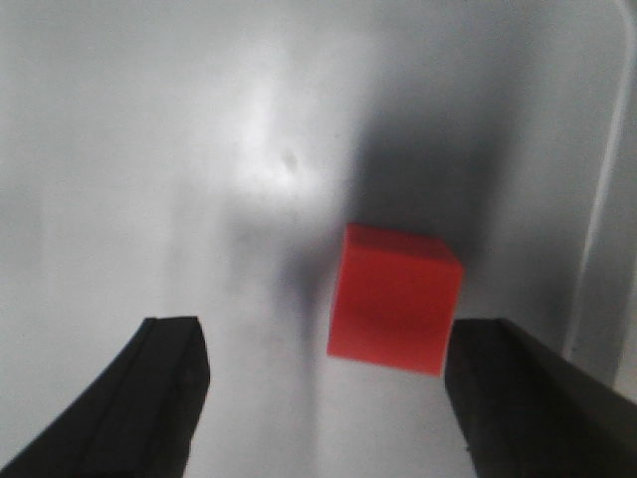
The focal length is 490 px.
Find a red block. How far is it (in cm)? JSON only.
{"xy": [399, 278], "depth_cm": 15.3}
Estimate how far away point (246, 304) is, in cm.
19.8
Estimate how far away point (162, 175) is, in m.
0.19
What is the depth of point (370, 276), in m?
0.15
